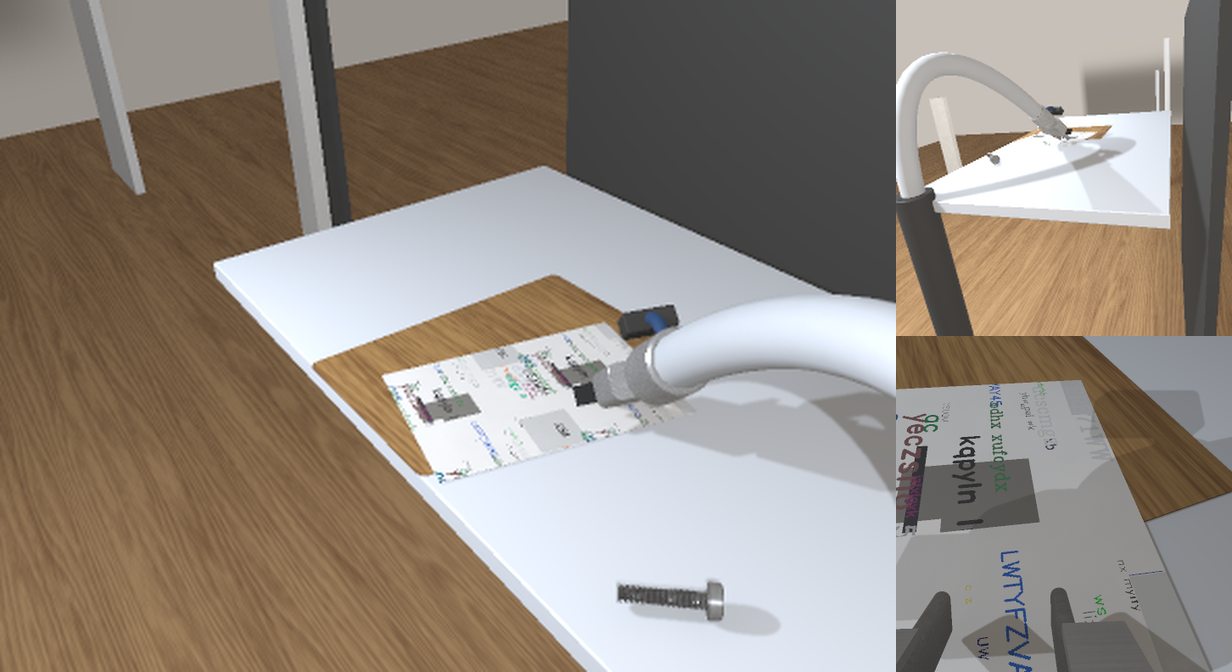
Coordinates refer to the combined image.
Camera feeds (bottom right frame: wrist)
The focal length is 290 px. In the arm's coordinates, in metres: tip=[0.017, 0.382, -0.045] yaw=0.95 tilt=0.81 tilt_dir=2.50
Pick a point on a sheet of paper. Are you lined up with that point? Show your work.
Sheet of paper: at (960, 528)
Spot straight below the gripper: (1003, 620)
Gap right in the picture ≈ -0.020 m
Gap up in the picture ≈ 0.038 m
Picture right, in the arm's axes = (cos(yaw), sin(yaw)) = (cos(0.95), sin(0.95)) = (0.582, 0.813)
Picture up, in the arm's axes = (-sin(yaw), cos(yaw)) = (-0.813, 0.582)
Move = gap right * picture right + gap up * picture up = -0.020 * (0.582, 0.813) + 0.038 * (-0.813, 0.582) = (-0.043, 0.006) m
Goal = tip + move = (0.017, 0.382) + (-0.043, 0.006) = (-0.026, 0.388) m
Length of the move = sqrt((-0.043)^2 + 0.006^2) = 0.043 m
Lined up (within 0.02 m)? 0.043 >= 0.02, so no
